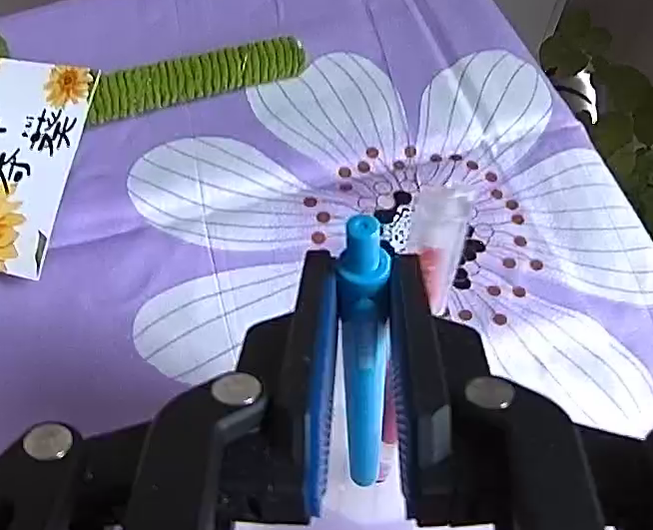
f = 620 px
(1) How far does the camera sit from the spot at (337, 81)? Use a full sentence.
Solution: Seen from the camera, the spot at (337, 81) lies at a depth of 314 mm.
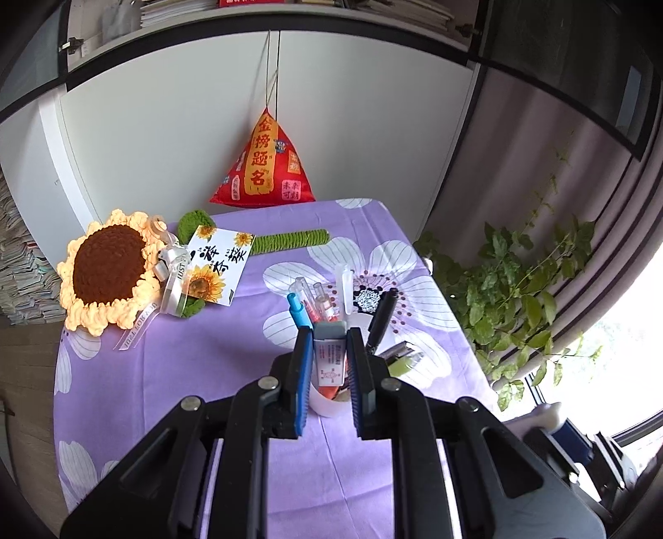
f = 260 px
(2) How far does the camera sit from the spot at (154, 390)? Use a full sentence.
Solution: Seen from the camera, the spot at (154, 390) lies at a depth of 206 mm.
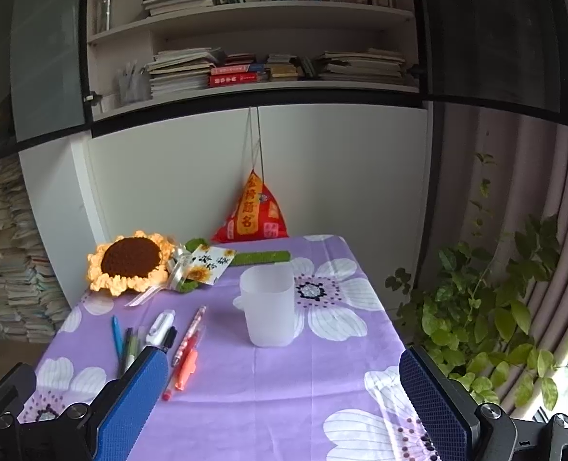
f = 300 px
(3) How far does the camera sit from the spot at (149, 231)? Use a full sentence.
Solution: Seen from the camera, the spot at (149, 231) lies at a depth of 863 mm.
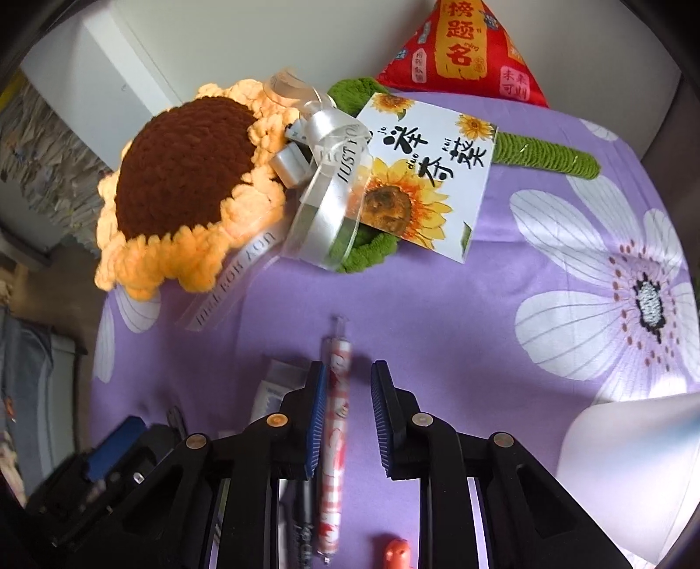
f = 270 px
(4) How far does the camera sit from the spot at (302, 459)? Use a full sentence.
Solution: Seen from the camera, the spot at (302, 459) lies at a depth of 67 mm.
